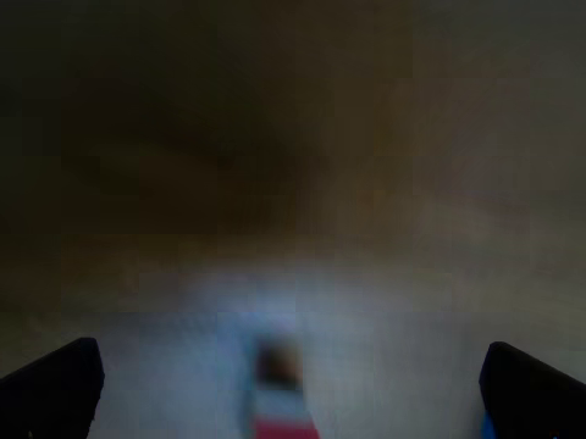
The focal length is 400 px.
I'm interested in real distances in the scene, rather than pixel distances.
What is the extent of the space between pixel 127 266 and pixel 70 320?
0.04 metres

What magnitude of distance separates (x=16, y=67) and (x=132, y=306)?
0.12 meters

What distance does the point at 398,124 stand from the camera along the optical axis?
19.4 centimetres

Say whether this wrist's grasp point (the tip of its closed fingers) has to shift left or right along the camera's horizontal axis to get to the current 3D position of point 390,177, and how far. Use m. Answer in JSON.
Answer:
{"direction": "right", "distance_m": 0.049}

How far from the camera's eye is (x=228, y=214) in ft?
0.60

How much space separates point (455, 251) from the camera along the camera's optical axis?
203 millimetres

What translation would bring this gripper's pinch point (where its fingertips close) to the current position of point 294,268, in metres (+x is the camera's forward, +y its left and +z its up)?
(0.094, -0.002, 0.012)

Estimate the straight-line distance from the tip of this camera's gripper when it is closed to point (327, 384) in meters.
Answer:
0.11

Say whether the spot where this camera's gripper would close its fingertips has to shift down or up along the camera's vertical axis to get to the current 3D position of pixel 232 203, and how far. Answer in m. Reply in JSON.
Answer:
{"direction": "up", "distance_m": 0.044}

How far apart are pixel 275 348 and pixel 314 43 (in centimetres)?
14.6

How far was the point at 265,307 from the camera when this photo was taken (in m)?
0.19

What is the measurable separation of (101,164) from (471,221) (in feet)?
0.59

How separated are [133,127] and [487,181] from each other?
0.17 meters

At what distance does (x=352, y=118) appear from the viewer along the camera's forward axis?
190 mm

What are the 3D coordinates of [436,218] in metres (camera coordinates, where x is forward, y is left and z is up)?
(0.200, -0.072, 0.000)

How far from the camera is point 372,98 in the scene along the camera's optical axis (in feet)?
0.63

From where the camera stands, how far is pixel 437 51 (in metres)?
0.20

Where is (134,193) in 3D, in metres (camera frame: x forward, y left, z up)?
(0.177, 0.071, 0.012)

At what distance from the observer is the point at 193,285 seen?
0.18m

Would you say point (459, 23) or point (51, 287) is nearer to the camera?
point (51, 287)

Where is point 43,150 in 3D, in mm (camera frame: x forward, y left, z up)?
(170, 109, 30)

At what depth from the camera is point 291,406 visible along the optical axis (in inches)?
7.48
